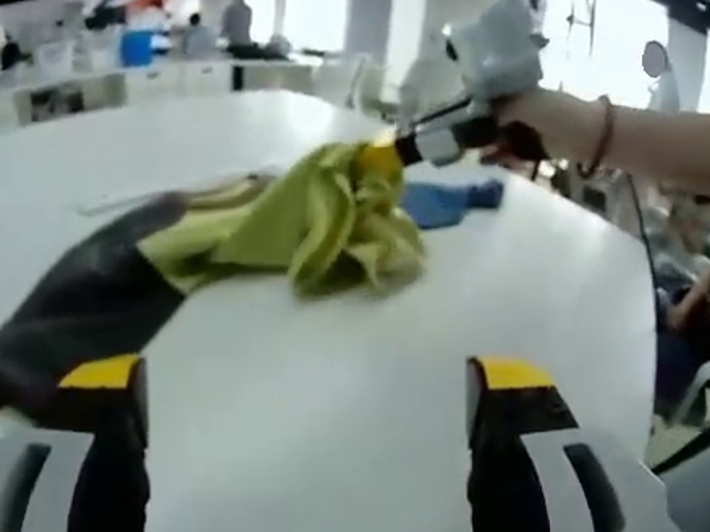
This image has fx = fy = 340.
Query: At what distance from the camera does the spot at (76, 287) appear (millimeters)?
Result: 199 mm.
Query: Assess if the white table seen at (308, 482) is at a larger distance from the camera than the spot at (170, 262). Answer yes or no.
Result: No.
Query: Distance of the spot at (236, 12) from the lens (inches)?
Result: 117.5 in.
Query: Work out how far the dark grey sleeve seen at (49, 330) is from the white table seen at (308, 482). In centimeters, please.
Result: 19.4 cm.
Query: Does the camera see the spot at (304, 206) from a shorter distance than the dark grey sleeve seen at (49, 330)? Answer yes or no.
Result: No.
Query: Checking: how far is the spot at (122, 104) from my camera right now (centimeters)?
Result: 165.9 cm.
